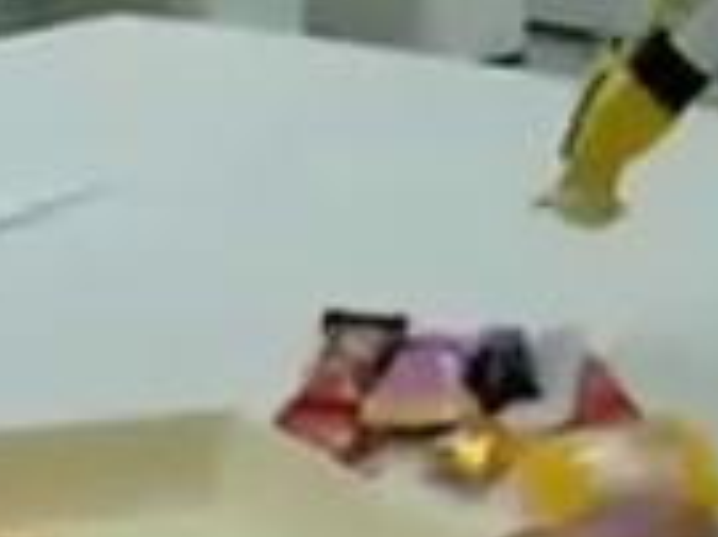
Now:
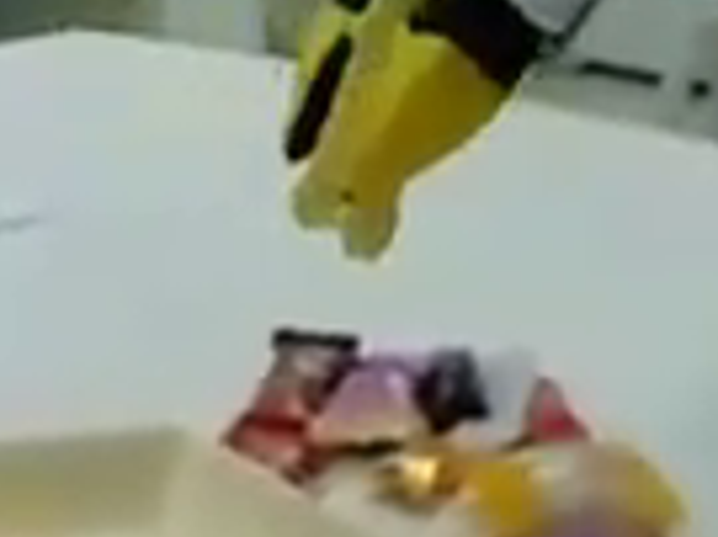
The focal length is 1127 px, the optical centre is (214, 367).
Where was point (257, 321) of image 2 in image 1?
[309, 303]
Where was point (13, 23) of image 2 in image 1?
[55, 8]
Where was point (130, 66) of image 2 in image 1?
[175, 49]
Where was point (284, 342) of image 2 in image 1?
[334, 323]
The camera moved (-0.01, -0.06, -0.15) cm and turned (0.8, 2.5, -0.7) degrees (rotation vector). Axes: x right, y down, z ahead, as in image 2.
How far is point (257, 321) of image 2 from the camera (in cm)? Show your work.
Match in image 1: (309, 303)
Lens distortion: small
Corrected for the turn = (309, 303) rotated by (-0.8, -2.5, 0.7) degrees = (260, 320)
Shift in x = 260 - 257 = 3 px, too small to triangulate
Depth ≈ 52.9 cm
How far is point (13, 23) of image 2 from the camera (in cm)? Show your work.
Match in image 1: (55, 8)
Lens distortion: too large to triangulate
Depth ≈ 361.9 cm
